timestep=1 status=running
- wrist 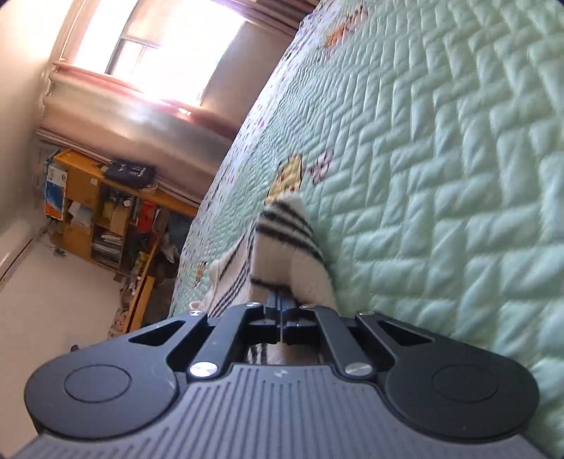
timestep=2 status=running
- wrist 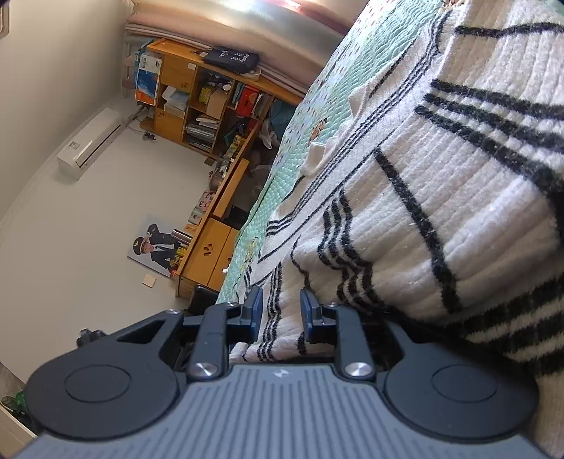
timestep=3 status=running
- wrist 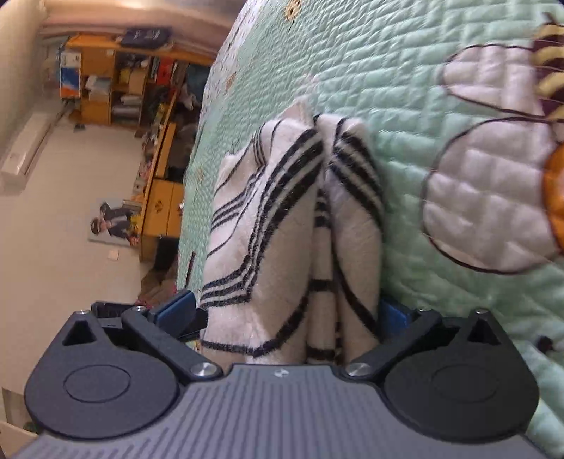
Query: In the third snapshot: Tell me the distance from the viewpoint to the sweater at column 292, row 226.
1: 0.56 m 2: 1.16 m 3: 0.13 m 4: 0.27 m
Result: 3
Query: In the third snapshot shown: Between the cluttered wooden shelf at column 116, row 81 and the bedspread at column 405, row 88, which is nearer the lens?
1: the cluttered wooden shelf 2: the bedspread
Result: 2
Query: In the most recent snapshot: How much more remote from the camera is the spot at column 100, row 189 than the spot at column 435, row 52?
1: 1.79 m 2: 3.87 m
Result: 1
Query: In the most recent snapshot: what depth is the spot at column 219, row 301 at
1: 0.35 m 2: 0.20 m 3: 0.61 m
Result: 2
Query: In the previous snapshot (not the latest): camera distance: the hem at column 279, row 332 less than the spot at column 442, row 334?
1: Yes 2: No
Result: 2
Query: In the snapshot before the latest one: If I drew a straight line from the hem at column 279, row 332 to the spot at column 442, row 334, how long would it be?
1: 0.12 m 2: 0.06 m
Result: 1
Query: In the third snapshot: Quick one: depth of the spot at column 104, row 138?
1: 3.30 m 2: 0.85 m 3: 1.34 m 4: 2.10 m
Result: 4
